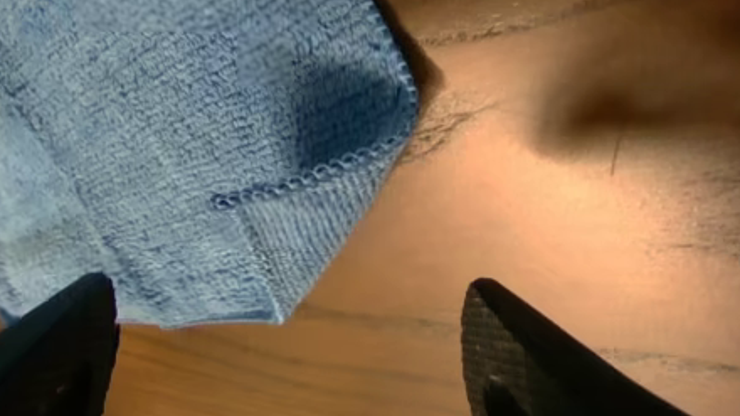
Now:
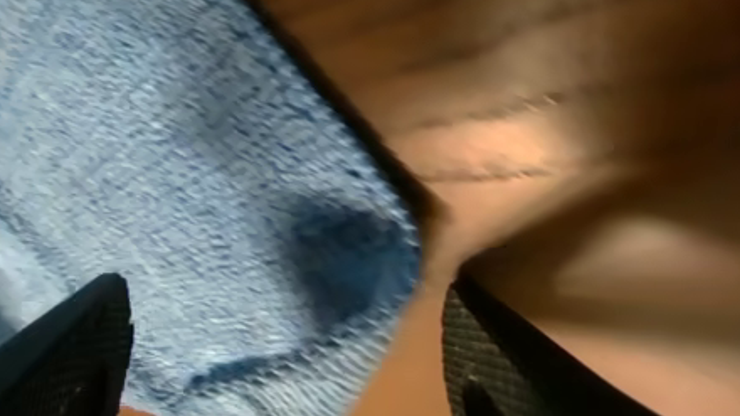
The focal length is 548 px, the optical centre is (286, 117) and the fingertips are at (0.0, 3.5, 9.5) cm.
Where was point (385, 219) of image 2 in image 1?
[393, 86]
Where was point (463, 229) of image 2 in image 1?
[455, 91]
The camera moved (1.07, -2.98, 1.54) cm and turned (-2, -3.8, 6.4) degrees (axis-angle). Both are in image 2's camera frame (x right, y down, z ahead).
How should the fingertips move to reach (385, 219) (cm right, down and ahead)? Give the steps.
Match in image 1: (393, 86)
Lens distortion: small
With the camera's turn undone = (393, 86) rotated by (2, 3.8, -6.4) degrees = (426, 52)
Parallax in y = 52 − 219 = -167 px
Pixels from centre = 52 − 117 = -65 px
Depth = (focal length × move down − pixels from centre × move ahead) ÷ parallax = (548 × (-2.98) − (-65) × 1.54) ÷ (-167) = (-1633.04 − (-100.1)) ÷ (-167) = -1532.94 ÷ (-167) = 9.2 cm
Right of the camera = (x − centre x) × depth ÷ focal length = (385 − 286) × 9.2 ÷ 548 = 1.7 cm
Down from the camera = (y − centre y) × depth ÷ focal length = (219 − 117) × 9.2 ÷ 548 = 1.7 cm
Offset = (right, down, depth) − fingertips = (1.7, 1.7, 9.2) − (0.0, 3.5, 9.5) = (1.7, -1.8, -0.3) cm
If I closed now, would that point be between the fingertips? maybe
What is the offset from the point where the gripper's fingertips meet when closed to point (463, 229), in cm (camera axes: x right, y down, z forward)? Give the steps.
Match in image 1: (455, 91)
Lens distortion: small
With the camera's turn undone = (455, 91) rotated by (2, 3.8, -6.4) degrees = (491, 50)
Parallax in y = 50 − 229 = -179 px
Pixels from centre = 50 − 117 = -67 px
Depth = (focal length × move down − pixels from centre × move ahead) ÷ parallax = (548 × (-2.98) − (-67) × 1.54) ÷ (-179) = (-1633.04 − (-103.18)) ÷ (-179) = -1529.86 ÷ (-179) = 8.5 cm
Right of the camera = (x − centre x) × depth ÷ focal length = (463 − 286) × 8.5 ÷ 548 = 2.7 cm
Down from the camera = (y − centre y) × depth ÷ focal length = (229 − 117) × 8.5 ÷ 548 = 1.7 cm
Offset = (right, down, depth) − fingertips = (2.7, 1.7, 8.5) − (0.0, 3.5, 9.5) = (2.7, -1.8, -1.0) cm
If I closed now, would that point be between the fingertips? no
